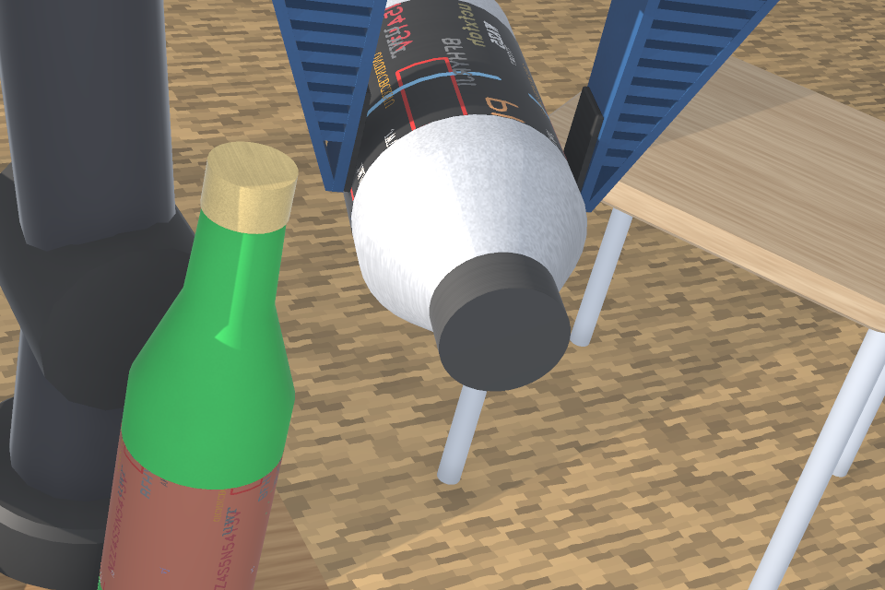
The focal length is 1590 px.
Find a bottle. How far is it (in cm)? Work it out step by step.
Pixel: (209, 395)
Endpoints: (134, 359), (292, 383)
Size in pixels = √((292 − 134)² + (383 − 359)²) = 160 px
Real size ≈ 5.6 cm
Distance = focal length × real size / size in pixels = 1590 × 5.6 / 160 = 55.6 cm
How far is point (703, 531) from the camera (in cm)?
189.8
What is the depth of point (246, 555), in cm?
59.3
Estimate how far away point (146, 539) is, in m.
0.58
